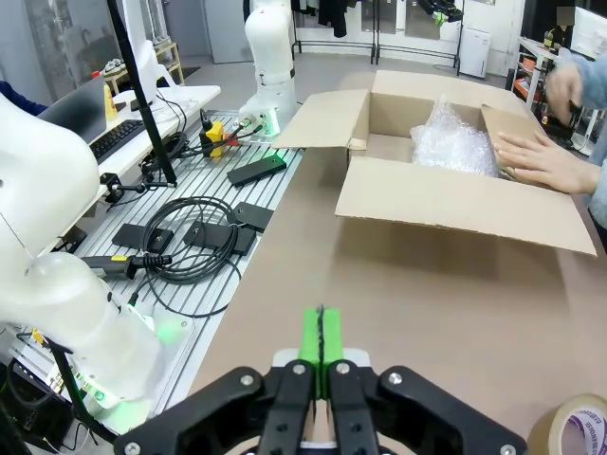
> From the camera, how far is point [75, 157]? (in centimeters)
About 28.7 cm from the camera.
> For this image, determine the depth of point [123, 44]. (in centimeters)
48.9 cm or so.
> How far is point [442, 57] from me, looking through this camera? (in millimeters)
Point [442, 57] sits about 3696 mm away.
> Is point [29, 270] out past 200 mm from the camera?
yes
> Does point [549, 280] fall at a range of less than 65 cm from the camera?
yes
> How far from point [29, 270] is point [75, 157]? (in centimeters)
I get 13.8 cm.
